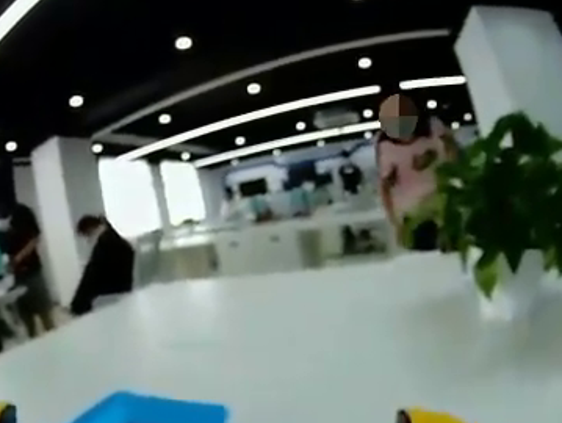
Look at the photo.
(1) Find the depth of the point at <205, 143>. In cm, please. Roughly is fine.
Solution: Looks like 482 cm.
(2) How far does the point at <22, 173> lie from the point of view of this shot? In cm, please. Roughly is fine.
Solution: Its depth is about 353 cm.
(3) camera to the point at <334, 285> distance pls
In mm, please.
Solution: I'd say 914 mm.
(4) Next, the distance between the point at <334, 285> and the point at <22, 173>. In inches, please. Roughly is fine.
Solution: They're about 179 in apart.
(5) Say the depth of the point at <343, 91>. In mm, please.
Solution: I'd estimate 4589 mm.
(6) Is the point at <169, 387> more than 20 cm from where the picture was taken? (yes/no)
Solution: Yes.
